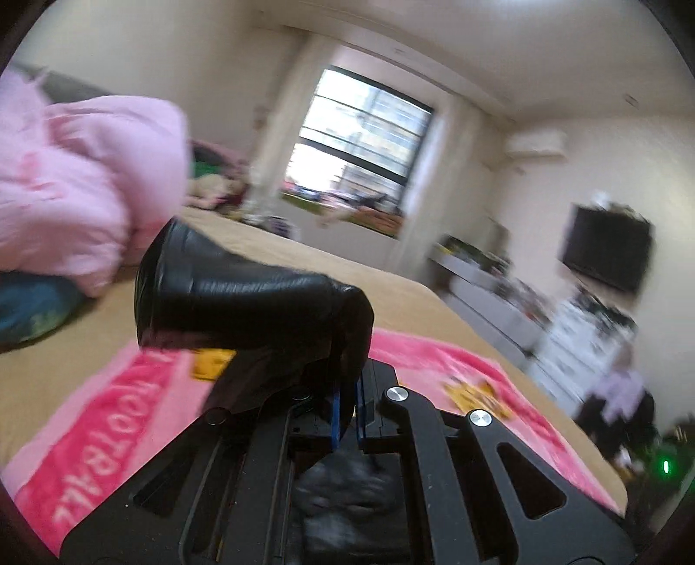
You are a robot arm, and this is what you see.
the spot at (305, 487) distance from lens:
24 centimeters.
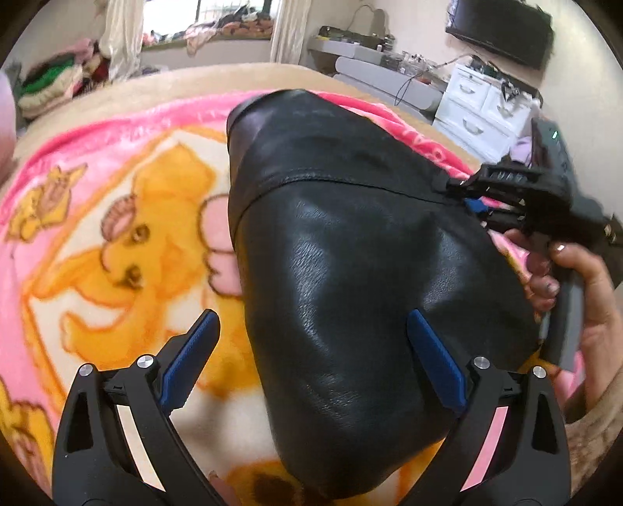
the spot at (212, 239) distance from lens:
21 centimeters.
